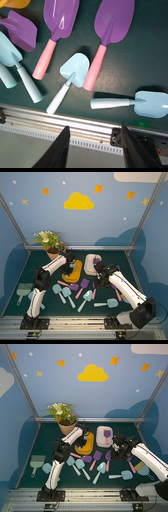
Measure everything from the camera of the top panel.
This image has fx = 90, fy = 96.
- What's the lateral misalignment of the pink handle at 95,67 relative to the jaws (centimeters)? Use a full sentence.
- Measured left/right from the fingertips, the pink handle at 95,67 sits 0.2 cm to the right.
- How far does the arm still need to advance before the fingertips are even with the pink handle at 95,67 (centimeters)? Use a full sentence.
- To be level with the pink handle at 95,67, the gripper must still advance 14.2 cm.
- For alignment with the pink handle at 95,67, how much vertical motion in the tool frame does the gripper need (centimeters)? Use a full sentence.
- Looking through the wrist camera, the vertical separation between the gripper's forward line and the pink handle at 95,67 is 1.6 cm up.
